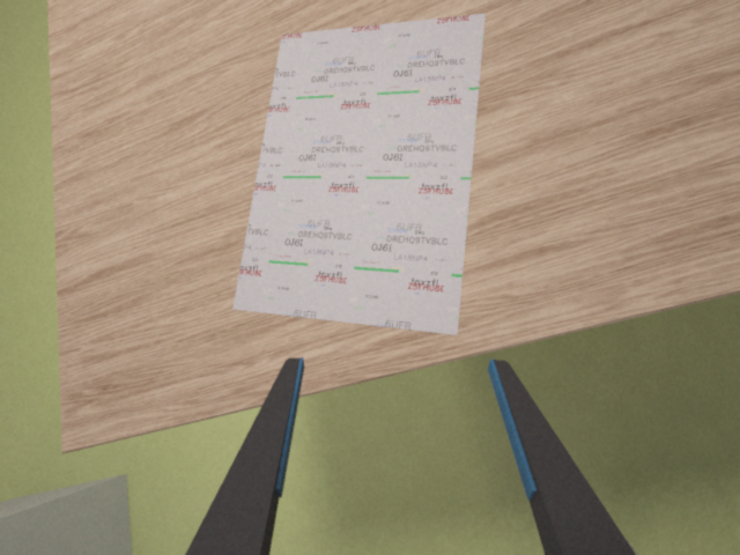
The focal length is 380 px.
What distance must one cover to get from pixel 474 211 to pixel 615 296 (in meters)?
0.124

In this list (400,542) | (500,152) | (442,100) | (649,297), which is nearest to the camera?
(649,297)

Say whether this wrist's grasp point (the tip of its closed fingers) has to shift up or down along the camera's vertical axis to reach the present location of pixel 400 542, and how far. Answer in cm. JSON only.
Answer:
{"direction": "down", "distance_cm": 73.1}

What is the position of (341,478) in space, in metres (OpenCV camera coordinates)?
(-0.087, 0.613, 1.176)

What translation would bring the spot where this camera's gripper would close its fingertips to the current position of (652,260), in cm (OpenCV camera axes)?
(20.1, -4.0, 15.9)

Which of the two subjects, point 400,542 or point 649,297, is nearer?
point 649,297

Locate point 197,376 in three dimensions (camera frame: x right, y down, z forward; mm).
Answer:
(-164, 94, 365)

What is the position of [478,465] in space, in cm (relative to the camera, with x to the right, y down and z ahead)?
(30.5, 53.1, 108.7)

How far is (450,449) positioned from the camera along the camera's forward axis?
1.113 m

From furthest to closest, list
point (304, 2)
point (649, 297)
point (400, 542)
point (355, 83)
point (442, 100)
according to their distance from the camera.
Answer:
point (400, 542) → point (304, 2) → point (355, 83) → point (442, 100) → point (649, 297)

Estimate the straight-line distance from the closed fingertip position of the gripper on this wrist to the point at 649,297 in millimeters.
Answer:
250

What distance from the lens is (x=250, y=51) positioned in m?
0.421

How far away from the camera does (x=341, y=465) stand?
1.183 meters

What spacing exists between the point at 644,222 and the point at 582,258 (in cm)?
5.2

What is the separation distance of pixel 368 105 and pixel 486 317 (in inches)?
8.96

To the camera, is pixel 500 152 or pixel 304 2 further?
pixel 304 2

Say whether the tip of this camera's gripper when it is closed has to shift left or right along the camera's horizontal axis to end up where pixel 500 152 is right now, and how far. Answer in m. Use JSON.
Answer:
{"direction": "right", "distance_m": 0.103}

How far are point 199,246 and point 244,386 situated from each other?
14.9 cm

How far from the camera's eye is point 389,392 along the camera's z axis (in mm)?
1187

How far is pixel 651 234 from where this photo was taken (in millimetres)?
288

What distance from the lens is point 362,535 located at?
113.1 centimetres

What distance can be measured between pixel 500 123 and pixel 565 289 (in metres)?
0.153

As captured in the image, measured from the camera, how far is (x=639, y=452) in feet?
3.269

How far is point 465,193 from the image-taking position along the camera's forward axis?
13.00 inches

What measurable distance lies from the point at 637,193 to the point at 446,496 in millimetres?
1052

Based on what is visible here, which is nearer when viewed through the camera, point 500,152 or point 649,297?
point 649,297

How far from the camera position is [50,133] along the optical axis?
180.0cm
